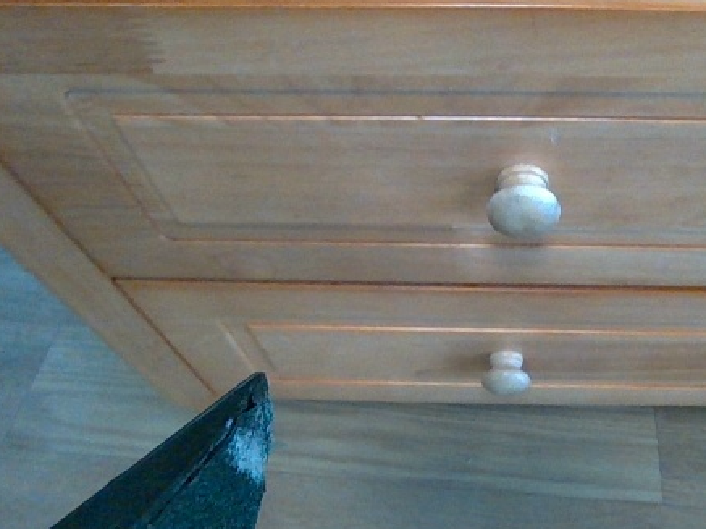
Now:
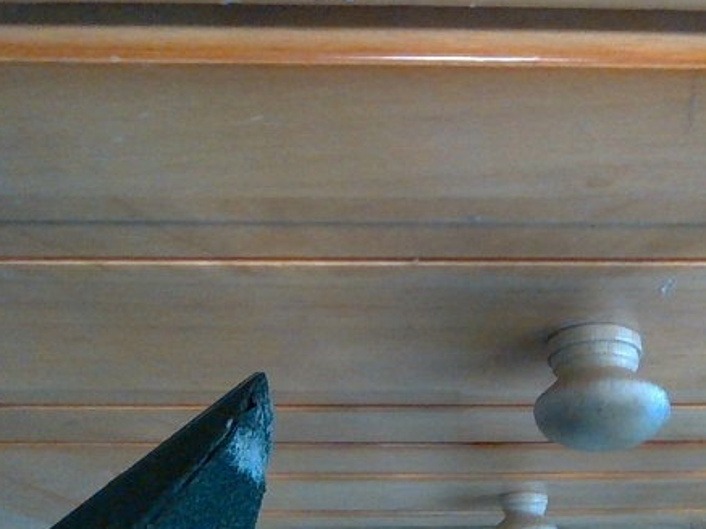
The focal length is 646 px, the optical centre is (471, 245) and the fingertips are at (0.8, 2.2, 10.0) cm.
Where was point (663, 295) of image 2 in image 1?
[552, 142]
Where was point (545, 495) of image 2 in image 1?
[520, 353]
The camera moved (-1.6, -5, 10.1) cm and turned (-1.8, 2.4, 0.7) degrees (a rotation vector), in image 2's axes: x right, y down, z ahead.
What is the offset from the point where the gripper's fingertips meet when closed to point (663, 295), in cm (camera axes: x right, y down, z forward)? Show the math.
In image 1: (552, 142)
Lens distortion: small
Without the rotation = (552, 142) rotated by (1.8, -2.4, -0.7) degrees = (524, 121)
Disparity in y = 121 - 295 = -174 px
Pixels from centre = 121 - 245 = -124 px
Depth = (focal length * move down - pixels from centre * move ahead) / disparity = (646 * (-5) - (-124) * 10.1) / (-174) = (-3230 - (-1252.4)) / (-174) = -1977.6 / (-174) = 11.4 cm
Right of the camera = (x - centre x) * depth / focal length = (663 - 471) * 11.4 / 646 = 3.4 cm
Down from the camera = (y - centre y) * depth / focal length = (295 - 245) * 11.4 / 646 = 0.9 cm
From the fingertips = (right, down, depth) - fingertips = (3.4, 0.9, 11.4) - (0.8, 2.2, 10.0) = (2.6, -1.3, 1.4) cm
Between the fingers? no
